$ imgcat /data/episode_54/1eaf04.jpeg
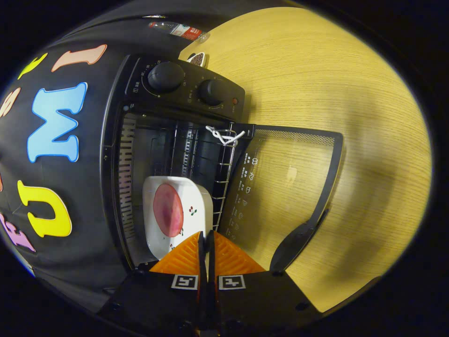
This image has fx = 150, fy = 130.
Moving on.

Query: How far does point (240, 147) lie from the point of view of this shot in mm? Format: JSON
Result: {"result_mm": 191}
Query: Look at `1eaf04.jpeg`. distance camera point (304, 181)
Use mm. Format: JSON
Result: {"result_mm": 168}
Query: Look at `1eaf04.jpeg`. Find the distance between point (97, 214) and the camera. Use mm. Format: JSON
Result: {"result_mm": 459}
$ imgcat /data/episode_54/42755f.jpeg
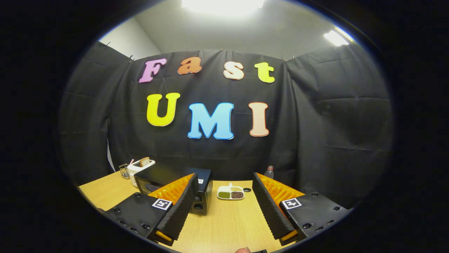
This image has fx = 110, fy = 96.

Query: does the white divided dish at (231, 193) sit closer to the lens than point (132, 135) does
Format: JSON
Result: {"result": true}
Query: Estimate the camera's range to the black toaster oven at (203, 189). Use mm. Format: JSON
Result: {"result_mm": 360}
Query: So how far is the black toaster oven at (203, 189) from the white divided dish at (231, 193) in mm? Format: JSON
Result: {"result_mm": 274}
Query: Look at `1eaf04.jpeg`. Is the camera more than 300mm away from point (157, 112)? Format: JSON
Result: {"result": false}
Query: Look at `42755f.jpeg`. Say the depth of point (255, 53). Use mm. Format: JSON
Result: {"result_mm": 958}
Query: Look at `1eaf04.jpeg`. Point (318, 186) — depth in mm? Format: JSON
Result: {"result_mm": 156}
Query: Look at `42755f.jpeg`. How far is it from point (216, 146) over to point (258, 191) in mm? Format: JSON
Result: {"result_mm": 746}
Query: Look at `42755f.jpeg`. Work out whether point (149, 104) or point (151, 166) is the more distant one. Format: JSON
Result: {"result": "point (149, 104)"}
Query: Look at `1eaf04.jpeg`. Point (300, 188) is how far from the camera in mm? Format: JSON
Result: {"result_mm": 172}
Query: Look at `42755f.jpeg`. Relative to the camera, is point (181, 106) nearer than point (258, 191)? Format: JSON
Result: {"result": false}
